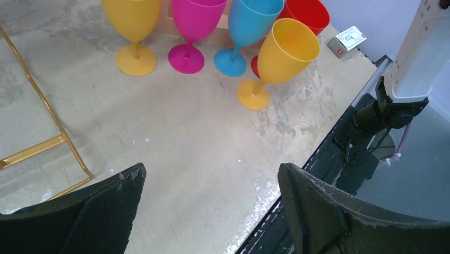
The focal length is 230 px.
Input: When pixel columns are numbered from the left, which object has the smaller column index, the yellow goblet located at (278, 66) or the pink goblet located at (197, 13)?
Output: the pink goblet
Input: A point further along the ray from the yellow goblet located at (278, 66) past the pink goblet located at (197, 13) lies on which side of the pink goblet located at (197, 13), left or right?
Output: left
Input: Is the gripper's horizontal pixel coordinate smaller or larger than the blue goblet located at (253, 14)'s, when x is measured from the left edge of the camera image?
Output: smaller
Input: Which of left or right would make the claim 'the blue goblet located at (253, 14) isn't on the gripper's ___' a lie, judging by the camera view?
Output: right
